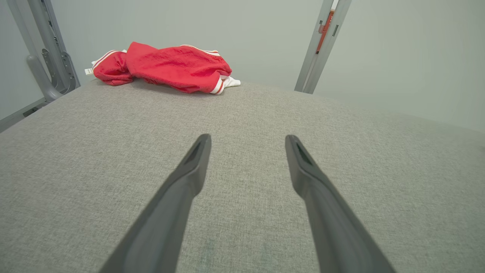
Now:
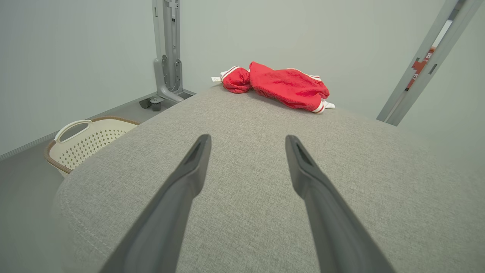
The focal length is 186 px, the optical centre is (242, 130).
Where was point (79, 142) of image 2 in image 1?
out of view
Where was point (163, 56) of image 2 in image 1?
[43, 50]
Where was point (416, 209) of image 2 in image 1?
hidden
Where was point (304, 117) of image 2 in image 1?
[199, 102]
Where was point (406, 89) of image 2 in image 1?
[316, 53]
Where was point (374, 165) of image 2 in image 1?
[271, 144]
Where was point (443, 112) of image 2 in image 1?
[350, 71]
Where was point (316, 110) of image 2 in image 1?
[214, 91]
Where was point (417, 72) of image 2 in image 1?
[323, 35]
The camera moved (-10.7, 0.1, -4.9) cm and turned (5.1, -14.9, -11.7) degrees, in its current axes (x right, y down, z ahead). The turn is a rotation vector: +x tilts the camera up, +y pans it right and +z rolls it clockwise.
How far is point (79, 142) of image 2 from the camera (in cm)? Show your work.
Match in image 1: out of view, so can't triangulate
Estimated depth ~ 57.5 cm
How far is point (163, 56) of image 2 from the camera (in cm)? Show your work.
Match in image 1: (43, 50)
Lens distortion: too large to triangulate
Estimated depth ~ 90.1 cm
